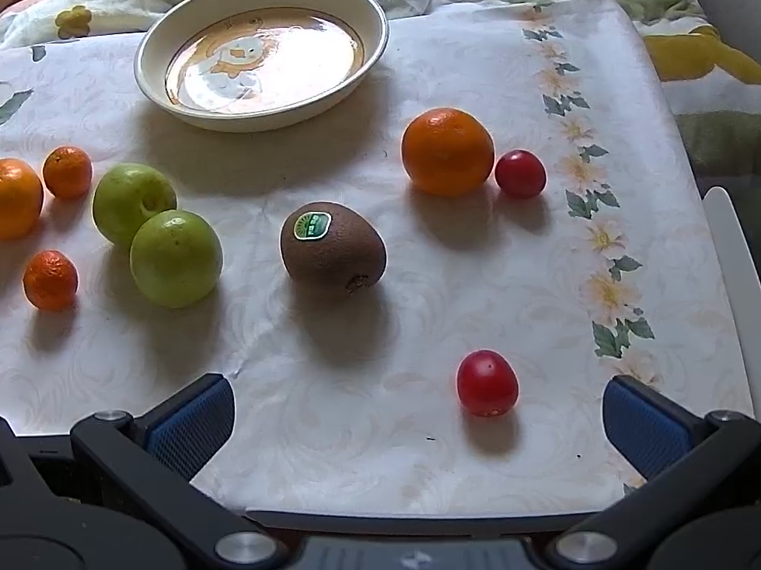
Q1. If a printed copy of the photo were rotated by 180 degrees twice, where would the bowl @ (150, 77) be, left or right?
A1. Left

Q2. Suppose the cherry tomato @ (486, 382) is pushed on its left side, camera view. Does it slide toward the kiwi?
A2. No

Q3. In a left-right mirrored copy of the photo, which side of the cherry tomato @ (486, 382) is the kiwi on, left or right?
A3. Right

